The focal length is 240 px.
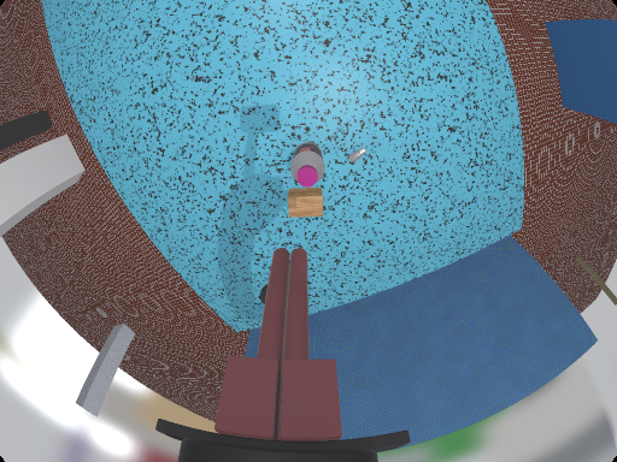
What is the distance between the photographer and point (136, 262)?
1403 mm

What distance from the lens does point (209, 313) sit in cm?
164.5

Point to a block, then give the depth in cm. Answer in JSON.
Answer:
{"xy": [305, 202], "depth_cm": 45.2}

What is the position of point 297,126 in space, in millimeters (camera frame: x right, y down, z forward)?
(-22, -197, 420)

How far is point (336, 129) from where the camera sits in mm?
422

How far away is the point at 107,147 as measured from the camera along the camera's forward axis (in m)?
0.417

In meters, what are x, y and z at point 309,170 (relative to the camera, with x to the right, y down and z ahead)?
(0.001, -0.085, 0.325)

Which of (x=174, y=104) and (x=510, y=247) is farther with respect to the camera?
(x=510, y=247)

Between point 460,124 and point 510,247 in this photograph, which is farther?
point 510,247

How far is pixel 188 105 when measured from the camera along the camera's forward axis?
38.8 centimetres

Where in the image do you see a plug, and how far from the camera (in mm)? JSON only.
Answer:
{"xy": [357, 155], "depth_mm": 432}

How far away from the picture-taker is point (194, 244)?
0.563m

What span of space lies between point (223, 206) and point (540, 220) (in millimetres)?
2076

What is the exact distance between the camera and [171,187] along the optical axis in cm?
48.0

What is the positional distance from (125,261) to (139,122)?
4.889 feet

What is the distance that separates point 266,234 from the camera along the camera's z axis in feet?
1.787

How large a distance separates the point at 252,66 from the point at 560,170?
6.670 ft

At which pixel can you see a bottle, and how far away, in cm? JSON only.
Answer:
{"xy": [307, 161], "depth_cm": 34.2}

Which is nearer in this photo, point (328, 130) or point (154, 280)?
point (328, 130)

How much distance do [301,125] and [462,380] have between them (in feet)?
2.169
